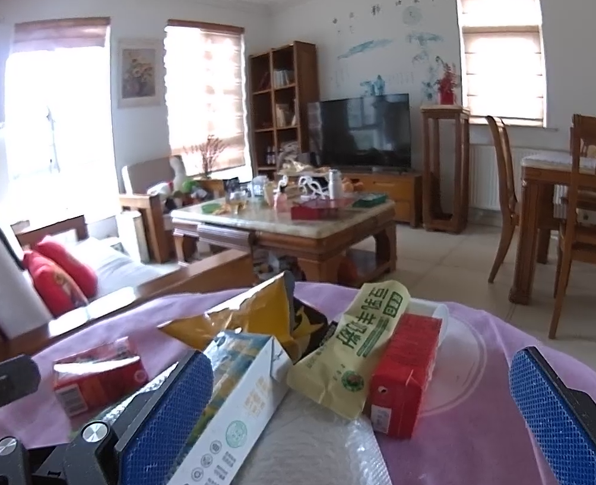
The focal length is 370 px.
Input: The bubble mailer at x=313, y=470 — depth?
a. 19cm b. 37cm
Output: a
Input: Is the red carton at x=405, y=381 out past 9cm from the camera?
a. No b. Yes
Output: b
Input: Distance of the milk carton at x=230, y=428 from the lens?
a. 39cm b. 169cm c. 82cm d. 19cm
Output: d
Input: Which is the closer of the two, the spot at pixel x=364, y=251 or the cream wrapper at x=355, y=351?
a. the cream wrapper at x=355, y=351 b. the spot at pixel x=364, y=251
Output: a
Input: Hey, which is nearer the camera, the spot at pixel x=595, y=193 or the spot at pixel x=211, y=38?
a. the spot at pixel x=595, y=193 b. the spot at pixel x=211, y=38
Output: a
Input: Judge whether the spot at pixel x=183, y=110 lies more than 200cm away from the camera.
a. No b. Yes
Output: b
